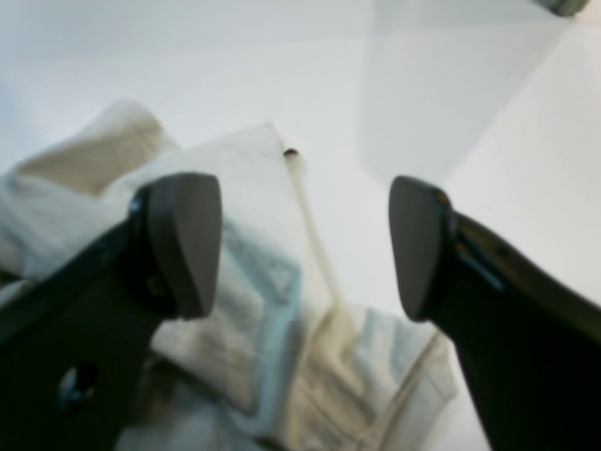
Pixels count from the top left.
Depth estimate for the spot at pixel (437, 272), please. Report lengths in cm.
8.0 cm
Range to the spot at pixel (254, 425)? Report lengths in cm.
15.4 cm
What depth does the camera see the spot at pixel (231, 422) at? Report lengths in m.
0.157 m
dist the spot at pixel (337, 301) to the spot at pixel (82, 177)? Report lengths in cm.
15.1 cm
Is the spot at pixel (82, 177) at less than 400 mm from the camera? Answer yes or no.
yes
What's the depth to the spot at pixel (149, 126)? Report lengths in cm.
21.4 cm
